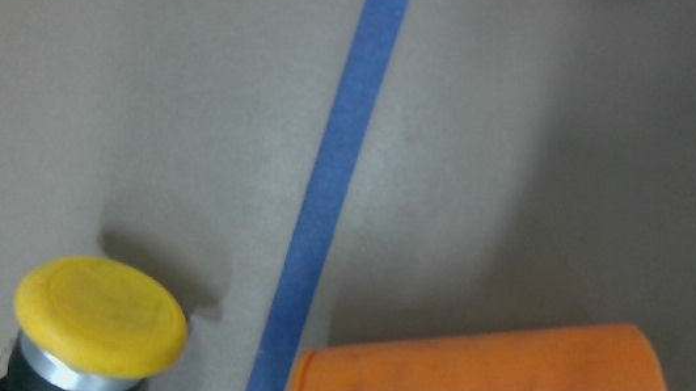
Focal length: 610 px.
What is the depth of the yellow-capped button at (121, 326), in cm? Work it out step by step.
Real span ≈ 3.8 cm
Edges: (24, 278), (179, 356)
Span in pixels = √((179 − 24)² + (356 − 278)²) = 174 px
Distance from the camera = focal length × real span / span in pixels = 610 × 3.8 / 174 = 13.3 cm
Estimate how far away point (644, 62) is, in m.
0.15
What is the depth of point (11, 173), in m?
0.16
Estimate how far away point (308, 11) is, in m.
0.15
